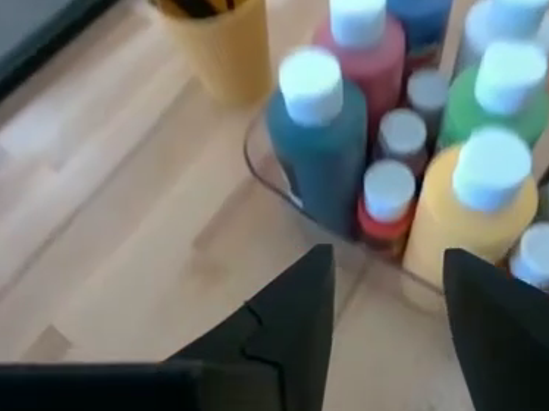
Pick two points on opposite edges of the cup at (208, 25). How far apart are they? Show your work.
Physical size ≈ 6.6 cm
Edges: (169, 29), (266, 20)
Size in pixels = √((266 − 169)² + (29 − 20)²) = 97 px
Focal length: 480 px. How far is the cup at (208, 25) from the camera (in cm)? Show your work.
Distance = focal length × physical size / size in pixels = 480 × 6.6 / 97 = 32.7 cm
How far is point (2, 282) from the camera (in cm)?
33.9
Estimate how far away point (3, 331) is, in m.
0.323
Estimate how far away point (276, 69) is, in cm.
42.3
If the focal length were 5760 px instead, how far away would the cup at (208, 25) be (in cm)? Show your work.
Distance = focal length × physical size / size in pixels = 5760 × 6.6 / 97 = 391.9 cm
